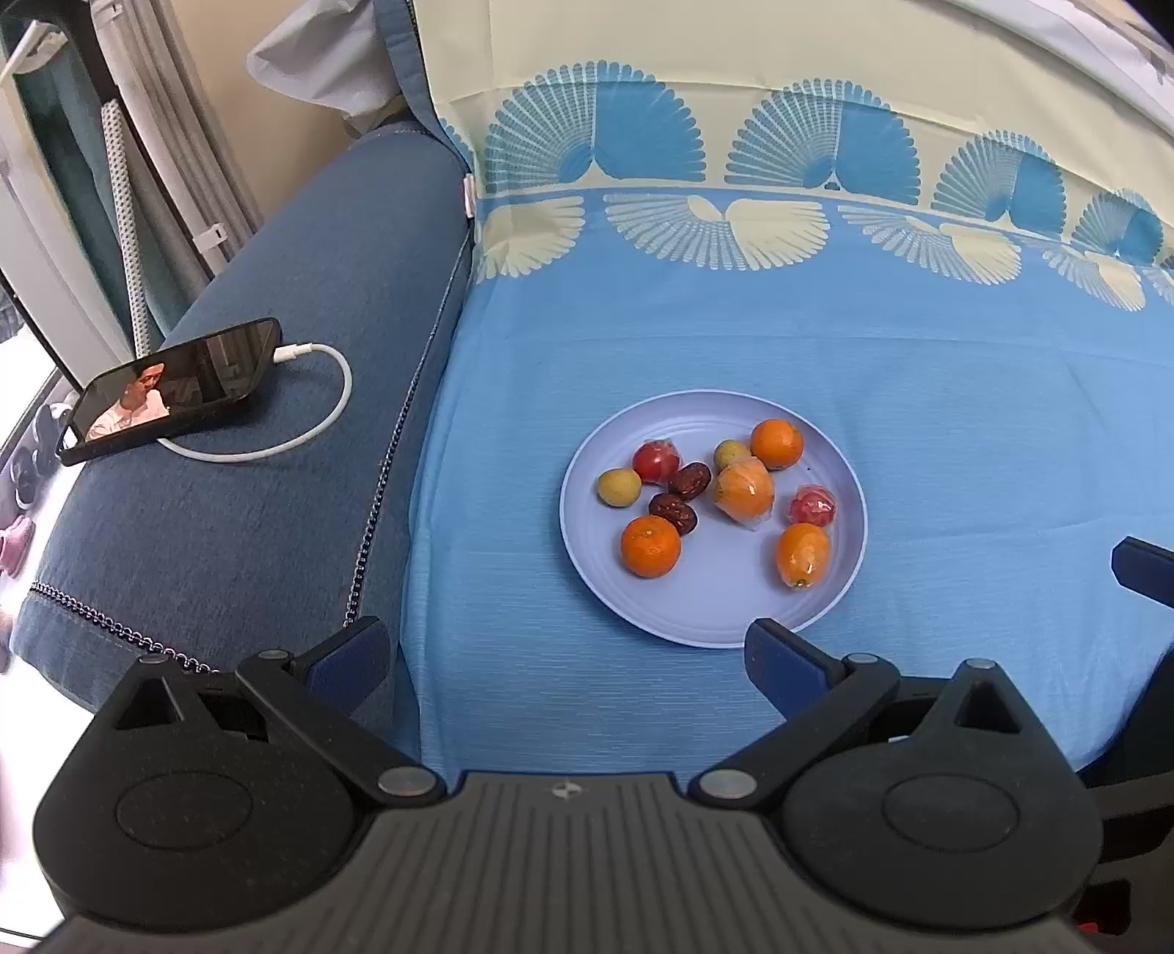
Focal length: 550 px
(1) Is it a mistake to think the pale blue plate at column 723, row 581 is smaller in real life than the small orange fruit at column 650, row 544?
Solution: yes
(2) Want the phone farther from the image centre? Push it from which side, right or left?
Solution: right
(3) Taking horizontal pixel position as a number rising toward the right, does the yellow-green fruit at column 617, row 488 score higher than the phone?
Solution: yes
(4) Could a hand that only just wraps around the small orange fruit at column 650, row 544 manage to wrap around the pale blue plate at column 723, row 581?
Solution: no
